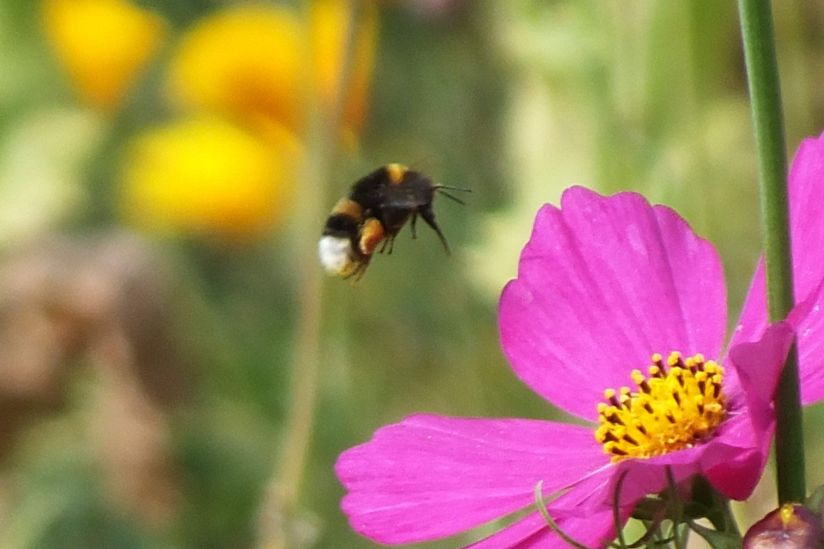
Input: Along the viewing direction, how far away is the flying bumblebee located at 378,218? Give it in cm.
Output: The camera sees the flying bumblebee located at 378,218 at a depth of 27.4 cm.
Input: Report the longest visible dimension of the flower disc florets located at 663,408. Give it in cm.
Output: The object referred to as the flower disc florets located at 663,408 is roughly 1.3 cm long.
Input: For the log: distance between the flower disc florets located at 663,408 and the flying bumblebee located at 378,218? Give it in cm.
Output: Going straight from the flower disc florets located at 663,408 to the flying bumblebee located at 378,218 covers 7.7 cm.
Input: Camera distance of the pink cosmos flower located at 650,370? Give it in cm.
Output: From the lens, the pink cosmos flower located at 650,370 is about 21.5 cm away.
